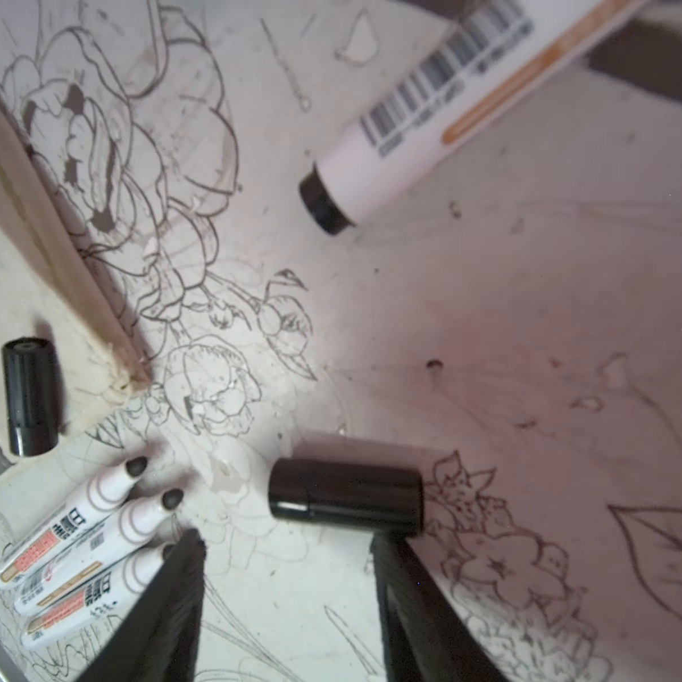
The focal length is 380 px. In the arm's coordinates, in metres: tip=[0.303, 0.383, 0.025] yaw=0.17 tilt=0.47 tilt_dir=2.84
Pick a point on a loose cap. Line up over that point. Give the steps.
Loose cap: at (345, 493)
Going straight down, the gripper lands at: (301, 518)
Gap right in the picture ~ 0.013 m
Gap up in the picture ~ 0.016 m
Picture right, in the arm's axes = (cos(yaw), sin(yaw)) = (cos(0.17), sin(0.17)) = (0.986, 0.169)
Picture up, in the arm's axes = (-sin(yaw), cos(yaw)) = (-0.169, 0.986)
Move = gap right * picture right + gap up * picture up = 0.013 * (0.986, 0.169) + 0.016 * (-0.169, 0.986) = (0.010, 0.018) m
Goal = tip + move = (0.303, 0.383) + (0.010, 0.018) = (0.313, 0.401) m
Length of the move = sqrt(0.010**2 + 0.018**2) = 0.021 m
Lined up before the move (within 0.02 m)? 0.021 >= 0.02, so no
